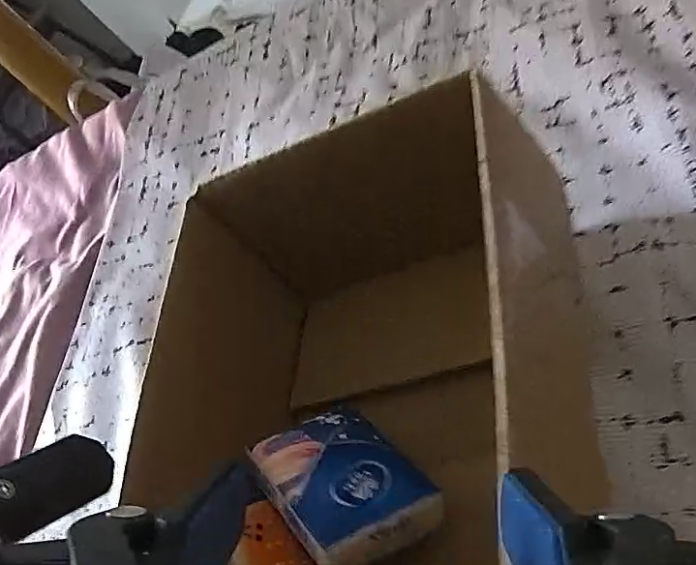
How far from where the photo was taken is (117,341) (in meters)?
0.473

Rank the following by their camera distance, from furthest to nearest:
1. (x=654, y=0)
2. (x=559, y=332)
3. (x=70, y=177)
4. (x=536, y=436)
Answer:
(x=70, y=177)
(x=654, y=0)
(x=559, y=332)
(x=536, y=436)

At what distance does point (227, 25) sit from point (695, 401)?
1579 mm

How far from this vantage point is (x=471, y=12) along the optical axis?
1.505 ft

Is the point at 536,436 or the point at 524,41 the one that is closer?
the point at 536,436

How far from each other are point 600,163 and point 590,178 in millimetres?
10

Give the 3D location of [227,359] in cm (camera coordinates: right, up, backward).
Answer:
(-5.2, -3.3, -31.2)

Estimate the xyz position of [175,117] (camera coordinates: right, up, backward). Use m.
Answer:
(-0.148, 0.142, -0.598)

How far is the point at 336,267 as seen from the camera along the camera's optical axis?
351 mm

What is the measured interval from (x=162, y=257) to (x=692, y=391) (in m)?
0.380

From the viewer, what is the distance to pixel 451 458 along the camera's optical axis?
0.916 feet

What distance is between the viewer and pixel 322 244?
0.341 metres

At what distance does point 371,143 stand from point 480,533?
15.9cm

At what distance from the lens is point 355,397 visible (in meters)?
0.322

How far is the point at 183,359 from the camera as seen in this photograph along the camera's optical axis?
288mm

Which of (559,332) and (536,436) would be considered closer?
(536,436)

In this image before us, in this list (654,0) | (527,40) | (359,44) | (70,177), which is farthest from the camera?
(70,177)

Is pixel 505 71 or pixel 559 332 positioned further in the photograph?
pixel 505 71

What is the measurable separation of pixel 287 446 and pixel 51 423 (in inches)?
10.63

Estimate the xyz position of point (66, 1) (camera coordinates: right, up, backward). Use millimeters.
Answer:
(-667, 667, -1528)

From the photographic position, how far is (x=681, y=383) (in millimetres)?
247

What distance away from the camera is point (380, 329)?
0.335m

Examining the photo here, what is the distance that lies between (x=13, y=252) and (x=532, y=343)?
0.604 m
